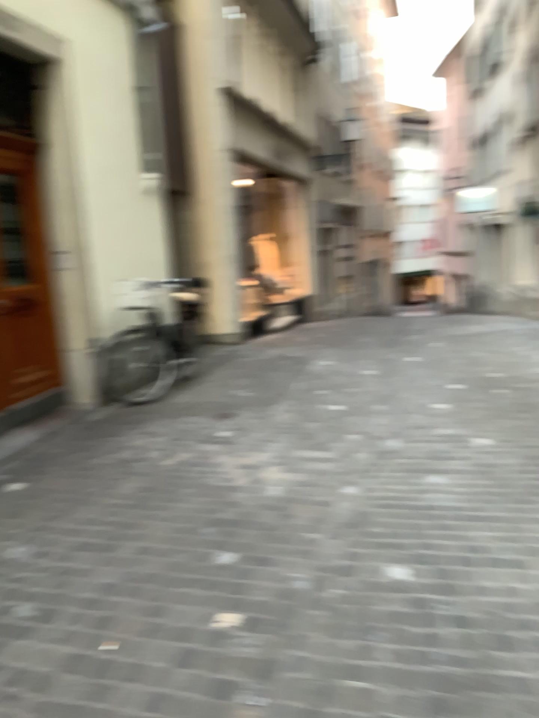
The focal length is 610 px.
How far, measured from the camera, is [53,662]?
6.87 ft

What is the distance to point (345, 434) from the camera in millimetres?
4391

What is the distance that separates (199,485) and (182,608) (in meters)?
1.22

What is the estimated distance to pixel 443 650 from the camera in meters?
2.06

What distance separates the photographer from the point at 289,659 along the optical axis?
2072 mm

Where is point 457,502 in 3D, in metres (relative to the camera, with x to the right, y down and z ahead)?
(0.97, 0.76, 3.16)

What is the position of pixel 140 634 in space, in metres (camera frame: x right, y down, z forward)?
(-0.48, 1.02, 2.23)

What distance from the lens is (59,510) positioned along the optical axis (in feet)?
10.7

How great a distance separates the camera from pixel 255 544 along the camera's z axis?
2.84m

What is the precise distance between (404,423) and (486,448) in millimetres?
756

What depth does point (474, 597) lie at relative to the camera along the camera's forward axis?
91.9 inches

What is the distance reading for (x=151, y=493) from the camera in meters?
3.45

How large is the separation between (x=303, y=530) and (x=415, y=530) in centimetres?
54

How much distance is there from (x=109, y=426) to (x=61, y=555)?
2032 mm

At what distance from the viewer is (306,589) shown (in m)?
2.47

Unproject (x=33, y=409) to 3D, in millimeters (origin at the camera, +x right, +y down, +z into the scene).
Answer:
(-1946, 433, 4977)

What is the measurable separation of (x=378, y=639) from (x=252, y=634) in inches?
17.9
